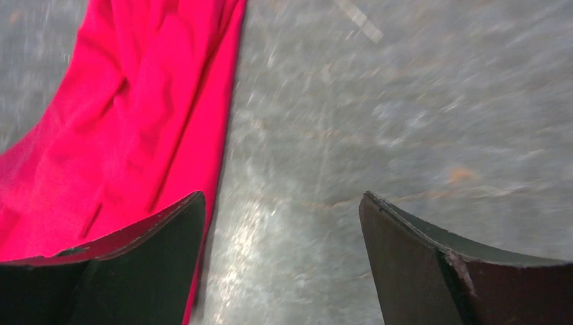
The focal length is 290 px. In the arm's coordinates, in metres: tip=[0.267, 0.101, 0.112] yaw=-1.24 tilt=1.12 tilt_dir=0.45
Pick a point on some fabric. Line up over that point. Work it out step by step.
Fabric: at (120, 150)
Where the gripper would land: (314, 209)
Offset right in the picture: about -0.178 m
Offset up in the picture: about 0.057 m
Picture right, in the arm's axes = (cos(yaw), sin(yaw)) = (cos(-1.24), sin(-1.24)) = (0.325, -0.946)
Picture up, in the arm's axes = (-sin(yaw), cos(yaw)) = (0.946, 0.325)
Move = offset right * picture right + offset up * picture up = -0.178 * (0.325, -0.946) + 0.057 * (0.946, 0.325) = (-0.004, 0.187) m
Goal = tip + move = (0.267, 0.101) + (-0.004, 0.187) = (0.263, 0.288) m
Length of the move = sqrt((-0.004)^2 + 0.187^2) = 0.187 m
Lined up before the move (within 0.02 m)? 0.187 >= 0.02, so no
